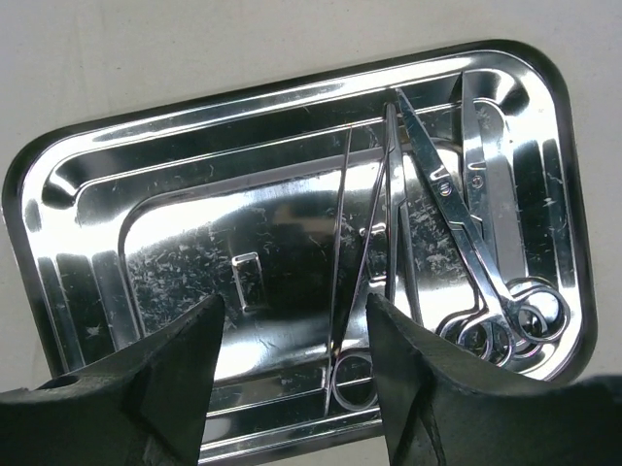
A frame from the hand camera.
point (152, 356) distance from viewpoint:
8.5 cm
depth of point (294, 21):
16.5 cm
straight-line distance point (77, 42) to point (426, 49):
15.3 cm
